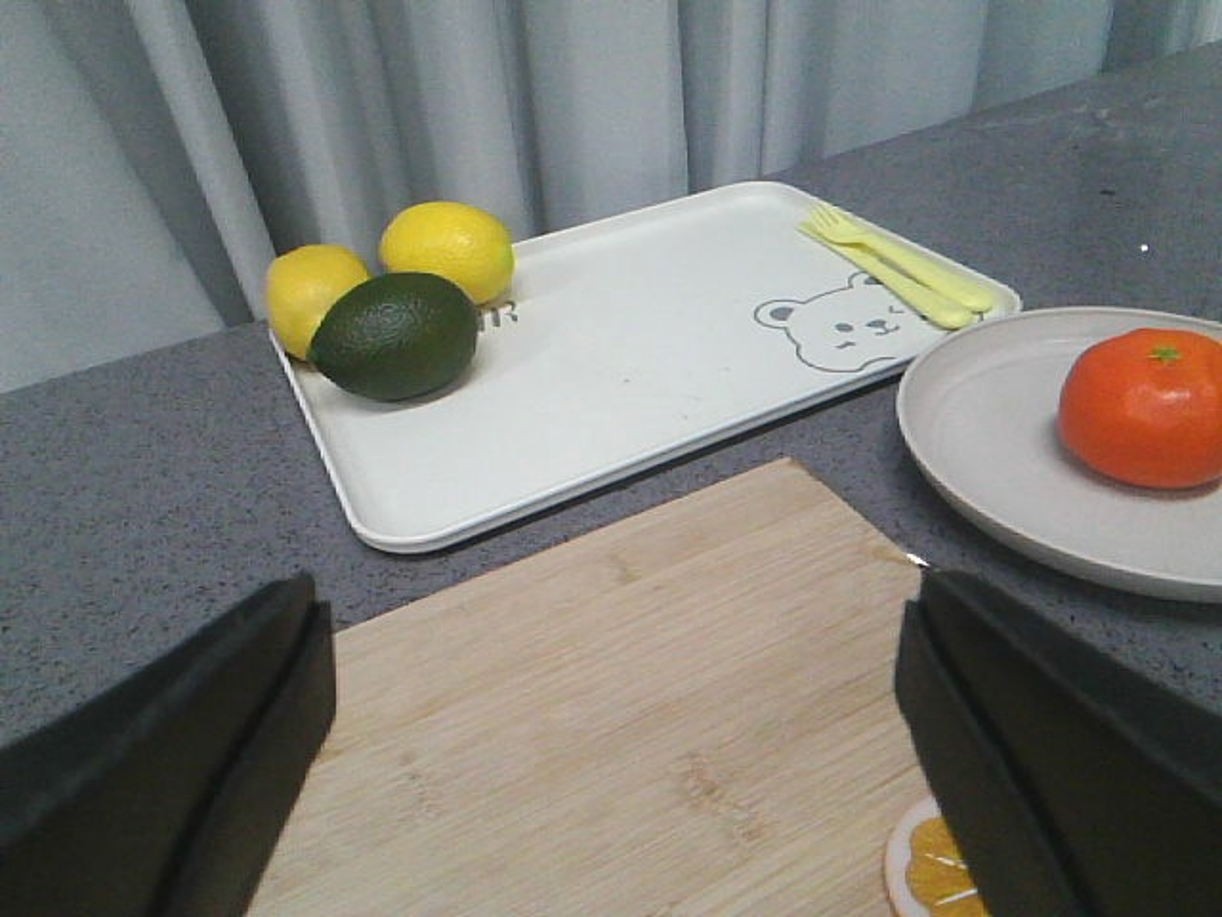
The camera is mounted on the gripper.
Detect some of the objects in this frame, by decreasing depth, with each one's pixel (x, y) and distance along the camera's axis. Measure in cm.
yellow fork: [831, 224], 64.5 cm
yellow lemon: [463, 243], 55.2 cm
yellow fork: [930, 304], 54.6 cm
white tray: [625, 344], 54.2 cm
yellow lemon: [304, 283], 52.5 cm
round white plate: [976, 411], 46.1 cm
red tomato: [1142, 407], 38.3 cm
wooden cutting board: [686, 705], 31.2 cm
orange slice: [927, 874], 25.4 cm

